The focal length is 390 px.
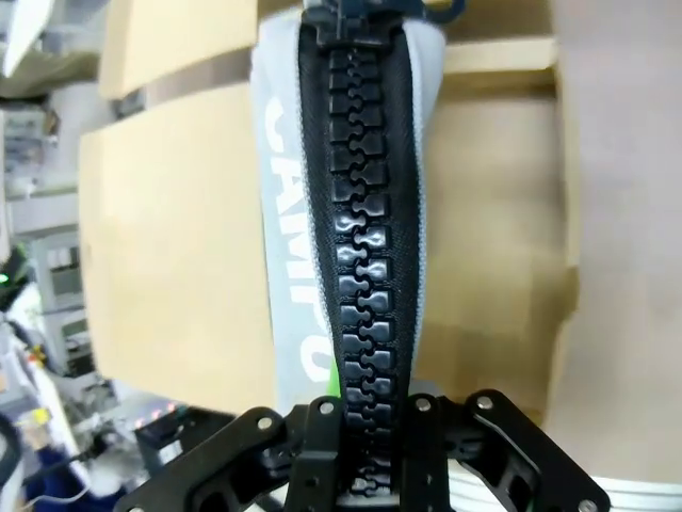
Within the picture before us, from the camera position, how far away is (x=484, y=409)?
3.98 inches

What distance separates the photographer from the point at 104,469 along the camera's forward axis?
154.4cm

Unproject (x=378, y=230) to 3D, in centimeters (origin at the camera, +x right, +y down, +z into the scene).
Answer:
(0.8, -0.7, 8.7)

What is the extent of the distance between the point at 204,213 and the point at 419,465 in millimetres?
226

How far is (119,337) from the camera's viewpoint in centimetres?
30.4

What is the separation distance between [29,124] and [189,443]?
2.98 meters

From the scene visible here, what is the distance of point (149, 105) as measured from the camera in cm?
41.9

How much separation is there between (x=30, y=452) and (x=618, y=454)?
2.46 meters

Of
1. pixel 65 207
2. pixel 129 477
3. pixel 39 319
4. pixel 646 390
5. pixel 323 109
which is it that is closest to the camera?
pixel 323 109

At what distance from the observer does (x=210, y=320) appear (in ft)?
0.90

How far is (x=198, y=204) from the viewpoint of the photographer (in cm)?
26.1

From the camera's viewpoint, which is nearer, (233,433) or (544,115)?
(233,433)

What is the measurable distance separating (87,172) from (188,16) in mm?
167

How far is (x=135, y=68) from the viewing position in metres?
0.27

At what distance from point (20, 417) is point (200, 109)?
7.399 ft

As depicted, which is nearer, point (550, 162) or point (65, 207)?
point (550, 162)

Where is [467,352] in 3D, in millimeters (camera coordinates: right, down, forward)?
(95, 67, 280)

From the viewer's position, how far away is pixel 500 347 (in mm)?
266

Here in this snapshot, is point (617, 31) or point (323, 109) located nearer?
point (323, 109)

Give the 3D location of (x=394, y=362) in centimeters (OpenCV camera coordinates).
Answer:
(1.3, 2.4, 9.4)

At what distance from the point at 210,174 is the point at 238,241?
0.05 meters

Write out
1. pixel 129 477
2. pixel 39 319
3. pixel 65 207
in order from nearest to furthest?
pixel 39 319, pixel 129 477, pixel 65 207

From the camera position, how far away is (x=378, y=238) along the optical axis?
88mm
